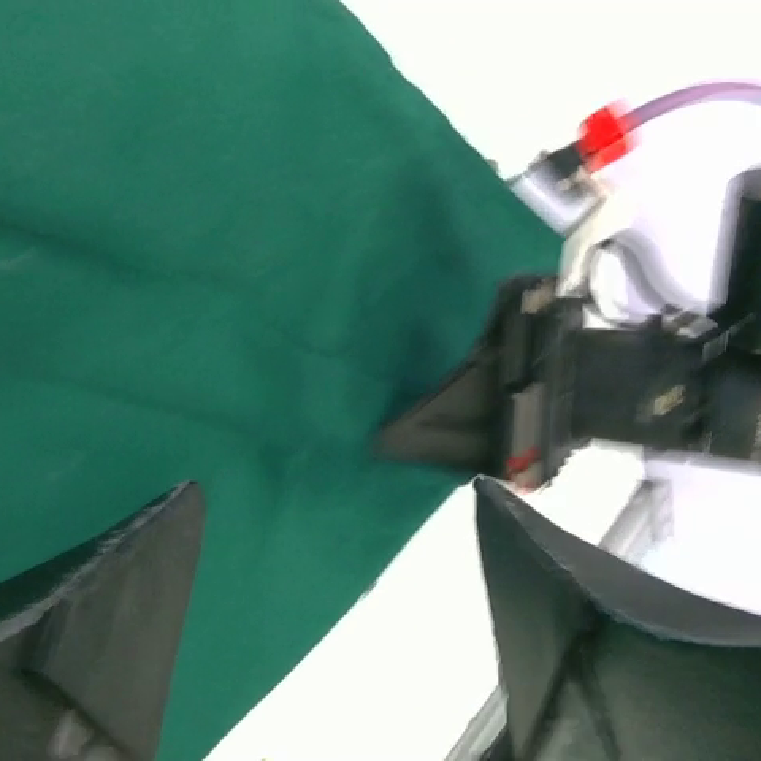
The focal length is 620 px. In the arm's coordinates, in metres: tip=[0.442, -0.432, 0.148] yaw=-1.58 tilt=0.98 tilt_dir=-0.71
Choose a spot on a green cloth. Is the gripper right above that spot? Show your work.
Green cloth: pixel (178, 241)
Spot straight below the gripper: (121, 411)
Offset right in the image ≈ 0.024 m
Offset up in the image ≈ 0.065 m
Image right, in the arm's axes = (cos(yaw), sin(yaw)) = (cos(-1.58), sin(-1.58)) = (-0.009, -1.000)
Image up, in the arm's axes = (-sin(yaw), cos(yaw)) = (1.000, -0.009)
Move = offset right * image right + offset up * image up = 0.024 * (-0.009, -1.000) + 0.065 * (1.000, -0.009) = (0.065, -0.025) m
New position = tip + move = (0.442, -0.432) + (0.065, -0.025) = (0.507, -0.457) m
Length of the move = sqrt(0.065^2 + (-0.025)^2) = 0.070 m
Lined up (within 0.02 m)? 0.070 >= 0.02, so no
